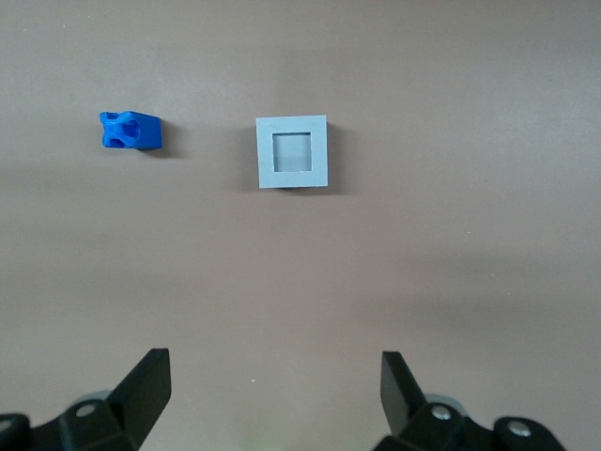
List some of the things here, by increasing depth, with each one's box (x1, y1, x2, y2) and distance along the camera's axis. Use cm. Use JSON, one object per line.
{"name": "blue plastic block", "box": [100, 111, 162, 149], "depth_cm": 47.6}
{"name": "blue plastic block", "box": [256, 116, 328, 188], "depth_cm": 47.9}

